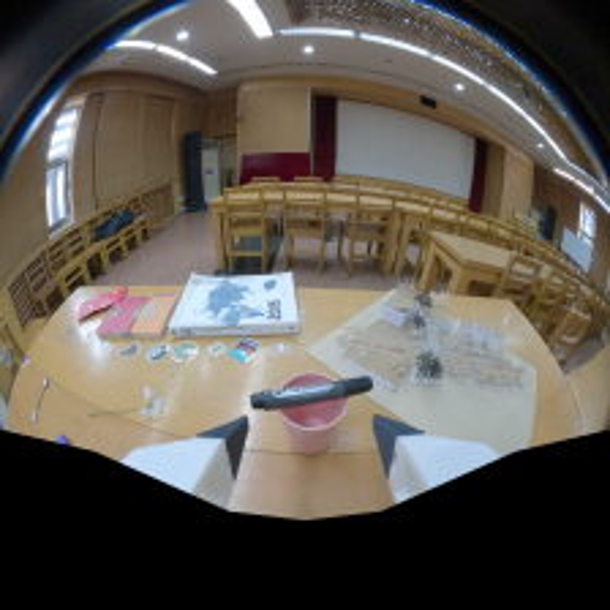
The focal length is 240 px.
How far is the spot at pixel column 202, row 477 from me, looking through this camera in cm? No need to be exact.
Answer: 6 cm
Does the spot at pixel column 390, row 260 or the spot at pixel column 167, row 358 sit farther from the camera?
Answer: The spot at pixel column 390, row 260
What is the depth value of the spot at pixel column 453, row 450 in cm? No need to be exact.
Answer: 7 cm
